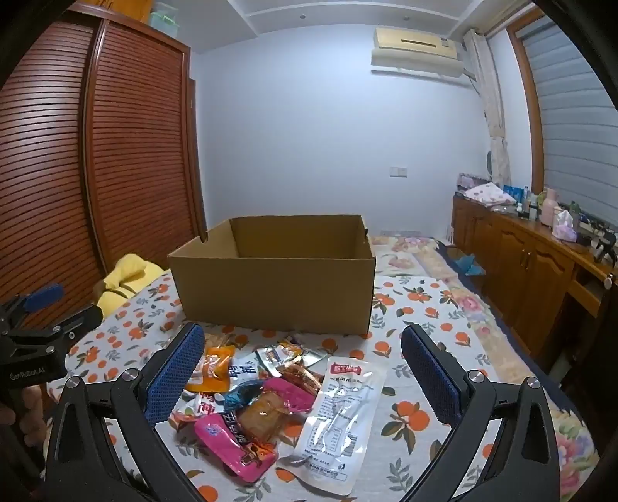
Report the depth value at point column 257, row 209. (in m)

2.334

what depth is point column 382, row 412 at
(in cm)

20.5

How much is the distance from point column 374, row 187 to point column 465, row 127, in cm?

118.1

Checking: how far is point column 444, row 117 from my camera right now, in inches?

66.1

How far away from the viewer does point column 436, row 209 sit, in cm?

204.7

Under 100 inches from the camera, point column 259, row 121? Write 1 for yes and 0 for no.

1

